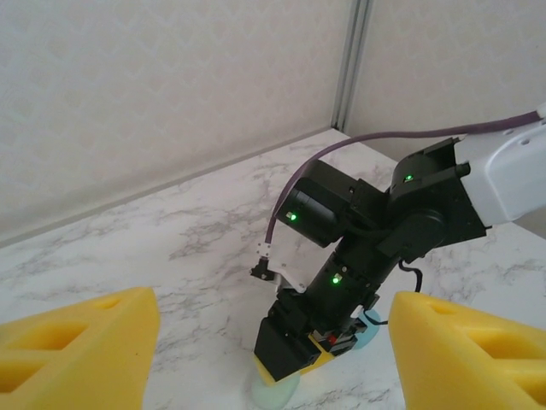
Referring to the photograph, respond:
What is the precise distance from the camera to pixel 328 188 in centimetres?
29.1

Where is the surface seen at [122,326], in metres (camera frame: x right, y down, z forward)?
(-0.032, 0.026, 0.071)

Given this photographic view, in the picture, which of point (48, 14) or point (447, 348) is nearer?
point (447, 348)

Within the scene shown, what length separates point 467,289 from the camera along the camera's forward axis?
49.7cm

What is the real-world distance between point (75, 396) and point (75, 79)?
0.54 m

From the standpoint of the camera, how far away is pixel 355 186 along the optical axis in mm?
307

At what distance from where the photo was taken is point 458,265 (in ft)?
1.76

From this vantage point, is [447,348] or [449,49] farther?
[449,49]

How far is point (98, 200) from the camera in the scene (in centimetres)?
60.7

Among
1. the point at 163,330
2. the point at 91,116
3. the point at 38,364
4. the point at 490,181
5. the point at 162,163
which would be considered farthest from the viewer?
the point at 162,163

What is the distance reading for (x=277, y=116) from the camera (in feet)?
2.61

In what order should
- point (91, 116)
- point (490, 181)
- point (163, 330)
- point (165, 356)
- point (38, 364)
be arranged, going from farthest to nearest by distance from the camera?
point (91, 116) → point (163, 330) → point (165, 356) → point (490, 181) → point (38, 364)

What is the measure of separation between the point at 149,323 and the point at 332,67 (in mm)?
855

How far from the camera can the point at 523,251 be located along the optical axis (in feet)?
1.87

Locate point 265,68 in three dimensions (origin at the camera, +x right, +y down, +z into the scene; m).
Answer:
(-0.016, -0.285, 0.694)

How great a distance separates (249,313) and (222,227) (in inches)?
6.79

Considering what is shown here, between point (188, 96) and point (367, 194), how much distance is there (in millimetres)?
434

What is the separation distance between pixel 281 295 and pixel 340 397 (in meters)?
0.15

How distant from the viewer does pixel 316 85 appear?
826mm

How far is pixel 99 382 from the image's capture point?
0.06 meters

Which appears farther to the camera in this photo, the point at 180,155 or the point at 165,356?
the point at 180,155

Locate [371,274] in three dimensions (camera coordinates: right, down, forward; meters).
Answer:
(0.090, 0.064, 0.304)

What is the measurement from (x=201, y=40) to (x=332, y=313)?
19.56 inches
